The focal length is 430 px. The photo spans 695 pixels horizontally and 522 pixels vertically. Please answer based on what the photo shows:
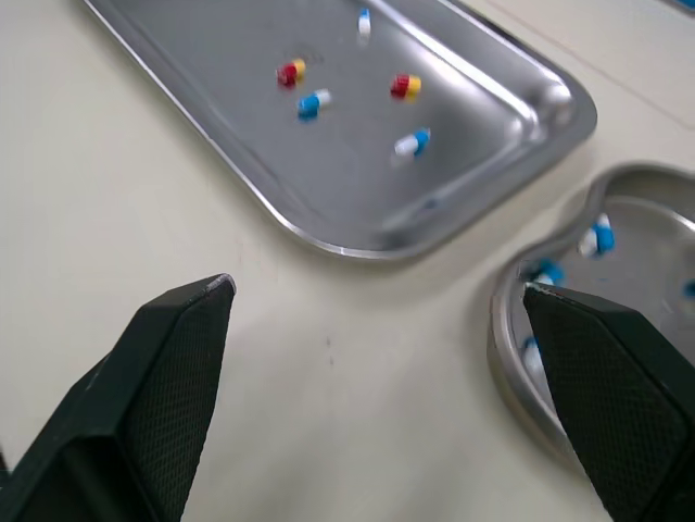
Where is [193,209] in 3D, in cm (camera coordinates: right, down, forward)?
(-6.8, -2.6, 18.8)

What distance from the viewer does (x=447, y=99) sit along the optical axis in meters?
0.268

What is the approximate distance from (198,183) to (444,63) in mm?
194

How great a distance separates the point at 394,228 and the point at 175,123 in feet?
0.413

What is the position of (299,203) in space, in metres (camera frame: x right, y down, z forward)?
(-0.022, -0.030, 0.199)

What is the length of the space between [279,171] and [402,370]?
0.374ft

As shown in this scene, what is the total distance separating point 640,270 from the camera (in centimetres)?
20.6

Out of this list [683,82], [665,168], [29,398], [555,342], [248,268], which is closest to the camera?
[555,342]

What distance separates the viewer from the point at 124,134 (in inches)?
8.11

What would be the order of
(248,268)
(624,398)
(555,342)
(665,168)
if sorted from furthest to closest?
(665,168)
(248,268)
(555,342)
(624,398)

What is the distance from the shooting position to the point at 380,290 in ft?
0.579

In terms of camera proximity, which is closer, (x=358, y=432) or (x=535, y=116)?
(x=358, y=432)

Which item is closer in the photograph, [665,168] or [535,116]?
[665,168]

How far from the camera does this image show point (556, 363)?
8.7 cm

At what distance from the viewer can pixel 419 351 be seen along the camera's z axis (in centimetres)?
16.5

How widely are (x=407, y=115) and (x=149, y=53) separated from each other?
0.494ft

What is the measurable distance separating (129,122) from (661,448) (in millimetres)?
239

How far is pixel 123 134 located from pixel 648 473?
0.234m

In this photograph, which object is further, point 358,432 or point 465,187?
point 465,187

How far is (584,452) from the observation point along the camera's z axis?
0.252 feet

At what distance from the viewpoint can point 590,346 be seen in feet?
0.245

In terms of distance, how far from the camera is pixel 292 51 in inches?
10.54

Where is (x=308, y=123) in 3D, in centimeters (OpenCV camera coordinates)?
(-2.1, -8.0, 23.2)
